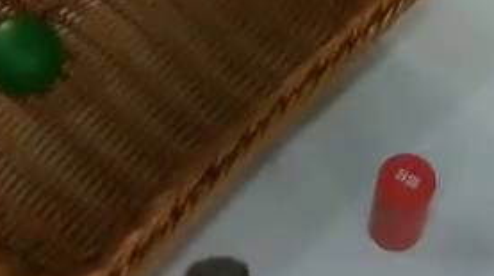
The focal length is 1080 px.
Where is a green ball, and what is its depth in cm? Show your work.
Pixel: (22, 50)
Edges: (21, 16), (21, 95)
Apparent span = 95 - 16 = 79 px
Real span ~ 4.4 cm
Depth = focal length * real span / apparent span = 1080 * 4.4 / 79 = 60.2 cm
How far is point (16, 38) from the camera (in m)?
0.594
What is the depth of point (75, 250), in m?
0.571
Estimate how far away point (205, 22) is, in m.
0.657
